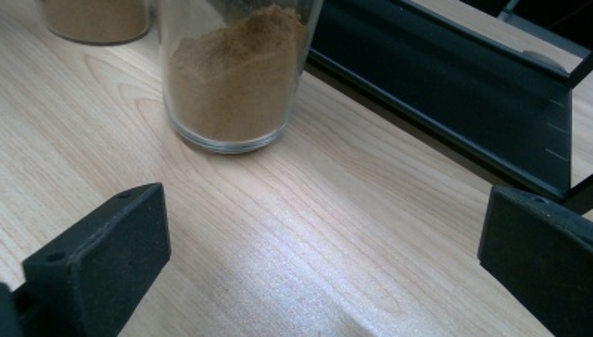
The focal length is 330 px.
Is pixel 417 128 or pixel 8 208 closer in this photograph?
pixel 8 208

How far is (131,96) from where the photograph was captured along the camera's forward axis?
179 millimetres

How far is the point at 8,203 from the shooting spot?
0.397 feet

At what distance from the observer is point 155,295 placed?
0.11 metres

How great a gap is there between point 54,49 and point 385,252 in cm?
21.9

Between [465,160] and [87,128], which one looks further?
[465,160]

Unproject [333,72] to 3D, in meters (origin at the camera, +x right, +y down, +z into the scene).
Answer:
(0.026, -0.069, 0.234)

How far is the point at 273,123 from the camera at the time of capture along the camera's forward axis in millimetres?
161

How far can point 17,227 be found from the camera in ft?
0.38

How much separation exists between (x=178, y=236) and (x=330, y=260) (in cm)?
6.3

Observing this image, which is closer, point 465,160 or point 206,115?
point 206,115

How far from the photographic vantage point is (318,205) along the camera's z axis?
0.517 feet

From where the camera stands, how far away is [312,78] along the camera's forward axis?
9.54 inches

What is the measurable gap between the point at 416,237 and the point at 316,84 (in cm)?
13.2

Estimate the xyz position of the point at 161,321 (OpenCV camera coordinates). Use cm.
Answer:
(-4.4, 5.0, 10.6)

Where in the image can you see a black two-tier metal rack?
(456,75)

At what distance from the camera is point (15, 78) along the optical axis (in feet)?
0.55

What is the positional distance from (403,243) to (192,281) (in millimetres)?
96
